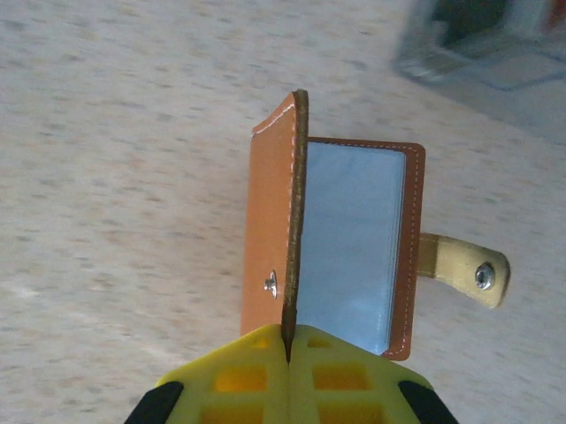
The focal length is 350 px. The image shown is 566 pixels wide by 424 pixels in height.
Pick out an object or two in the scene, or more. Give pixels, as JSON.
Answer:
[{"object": "card holder", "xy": [266, 220]}]

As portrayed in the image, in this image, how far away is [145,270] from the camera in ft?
0.52

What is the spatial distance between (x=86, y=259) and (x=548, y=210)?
23.5 cm

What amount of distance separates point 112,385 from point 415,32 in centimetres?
21.8

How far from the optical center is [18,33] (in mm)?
150

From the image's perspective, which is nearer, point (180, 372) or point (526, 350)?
point (180, 372)

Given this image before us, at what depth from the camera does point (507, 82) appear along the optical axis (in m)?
0.15

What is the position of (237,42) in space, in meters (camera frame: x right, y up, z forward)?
(-0.022, 0.081, 0.161)

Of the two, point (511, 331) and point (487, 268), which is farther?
point (511, 331)

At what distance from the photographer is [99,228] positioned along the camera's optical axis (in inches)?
6.14

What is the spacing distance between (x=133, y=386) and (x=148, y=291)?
0.05 m

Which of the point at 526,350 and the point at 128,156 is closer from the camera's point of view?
the point at 128,156

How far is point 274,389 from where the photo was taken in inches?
2.38

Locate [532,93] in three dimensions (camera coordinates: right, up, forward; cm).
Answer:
(13.0, 6.4, 18.0)

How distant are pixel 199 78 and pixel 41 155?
7.8cm

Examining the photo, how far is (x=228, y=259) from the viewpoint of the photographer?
0.537 ft

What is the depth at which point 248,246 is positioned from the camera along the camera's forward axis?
150 mm

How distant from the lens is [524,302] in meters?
0.18
